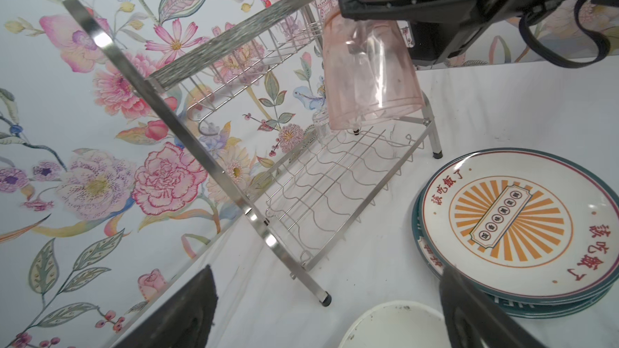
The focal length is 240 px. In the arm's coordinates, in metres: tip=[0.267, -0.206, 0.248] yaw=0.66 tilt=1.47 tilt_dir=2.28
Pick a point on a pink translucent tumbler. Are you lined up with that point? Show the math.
Pink translucent tumbler: pixel (369, 71)
Spot straight below the gripper: below the picture
Offset right in the picture ≈ 0.046 m
Offset up in the picture ≈ 0.112 m
Picture right, in the arm's axes = (cos(yaw), sin(yaw)) = (cos(0.66), sin(0.66)) = (0.790, 0.613)
Picture up, in the arm's axes = (-sin(yaw), cos(yaw)) = (-0.613, 0.790)
Move = offset right · picture right + offset up · picture up = 0.046 · (0.790, 0.613) + 0.112 · (-0.613, 0.790) = (-0.032, 0.117) m
New position = tip + move = (0.267, -0.206) + (-0.032, 0.117) = (0.235, -0.089) m
Length of the move = √((-0.032)² + 0.117²) = 0.121 m
Lined up (within 0.02 m)? 0.121 ≥ 0.02, so no
